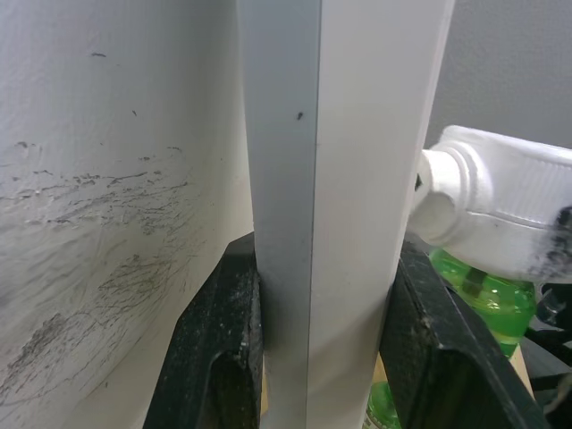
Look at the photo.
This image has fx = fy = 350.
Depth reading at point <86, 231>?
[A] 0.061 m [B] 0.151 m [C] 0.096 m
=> [C] 0.096 m
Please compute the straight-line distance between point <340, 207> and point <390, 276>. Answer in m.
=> 0.019 m
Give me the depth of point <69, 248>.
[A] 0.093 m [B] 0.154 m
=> [A] 0.093 m
